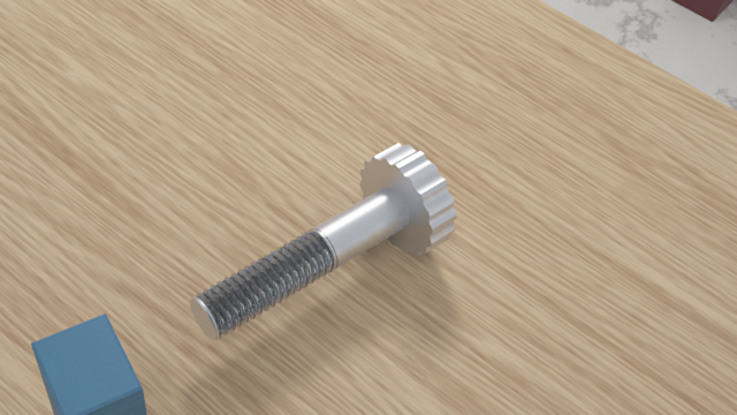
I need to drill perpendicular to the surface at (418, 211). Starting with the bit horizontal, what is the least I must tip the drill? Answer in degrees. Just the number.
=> 0
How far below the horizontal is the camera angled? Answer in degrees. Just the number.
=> 50
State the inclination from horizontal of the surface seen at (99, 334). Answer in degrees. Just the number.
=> 0
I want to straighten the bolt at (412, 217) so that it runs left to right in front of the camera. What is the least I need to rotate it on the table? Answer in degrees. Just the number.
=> 40
